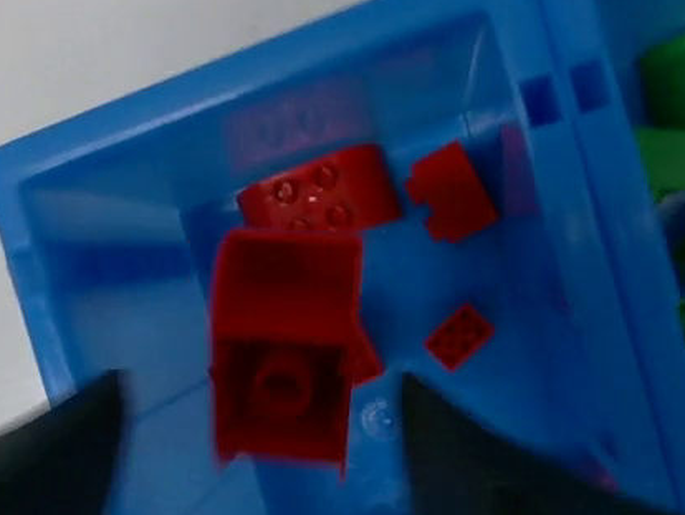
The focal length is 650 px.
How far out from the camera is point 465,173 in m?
0.229

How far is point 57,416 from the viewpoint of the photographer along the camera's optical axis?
0.115m

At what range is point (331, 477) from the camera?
27.0cm

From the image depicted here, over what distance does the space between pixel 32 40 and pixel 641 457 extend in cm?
28.8

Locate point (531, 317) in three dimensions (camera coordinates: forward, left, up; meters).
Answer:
(0.244, -0.069, -0.022)

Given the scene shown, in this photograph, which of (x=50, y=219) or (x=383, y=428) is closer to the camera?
(x=50, y=219)

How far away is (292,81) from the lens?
6.52 inches

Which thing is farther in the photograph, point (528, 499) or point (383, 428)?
point (383, 428)

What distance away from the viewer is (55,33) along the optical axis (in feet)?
0.940

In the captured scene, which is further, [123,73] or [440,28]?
[123,73]

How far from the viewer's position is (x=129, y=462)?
188mm

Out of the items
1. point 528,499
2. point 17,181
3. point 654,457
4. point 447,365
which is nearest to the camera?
point 528,499

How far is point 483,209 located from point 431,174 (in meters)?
0.022

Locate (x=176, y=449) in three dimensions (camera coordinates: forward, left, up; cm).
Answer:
(21.6, 5.7, -6.6)

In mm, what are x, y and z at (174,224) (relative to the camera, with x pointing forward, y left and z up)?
(268, 70, 14)

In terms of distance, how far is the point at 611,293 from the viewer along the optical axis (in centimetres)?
15.1

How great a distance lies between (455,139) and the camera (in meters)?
0.247

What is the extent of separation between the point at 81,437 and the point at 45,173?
0.081 metres

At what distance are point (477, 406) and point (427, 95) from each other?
0.125 metres

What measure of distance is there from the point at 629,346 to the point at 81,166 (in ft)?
0.483

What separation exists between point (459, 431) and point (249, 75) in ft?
0.328

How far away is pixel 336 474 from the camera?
27.0 cm

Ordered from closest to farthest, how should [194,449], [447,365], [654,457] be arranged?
[654,457] < [194,449] < [447,365]
